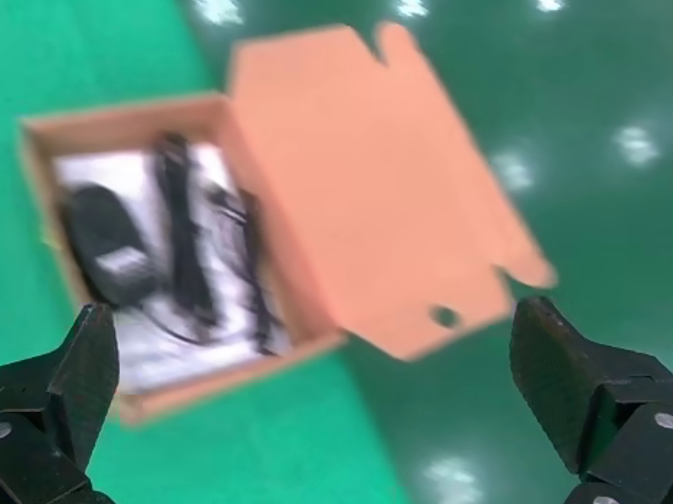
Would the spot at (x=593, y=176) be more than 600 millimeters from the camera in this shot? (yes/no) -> Yes.
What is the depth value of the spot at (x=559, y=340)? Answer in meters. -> Around 0.133 meters.
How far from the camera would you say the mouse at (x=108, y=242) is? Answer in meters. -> Around 0.475 meters.
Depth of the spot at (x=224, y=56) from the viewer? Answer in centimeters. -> Around 63.9 centimeters.
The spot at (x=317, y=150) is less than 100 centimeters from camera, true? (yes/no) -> Yes.
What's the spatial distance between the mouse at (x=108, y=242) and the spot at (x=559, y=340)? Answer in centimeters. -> Around 40.9 centimeters.
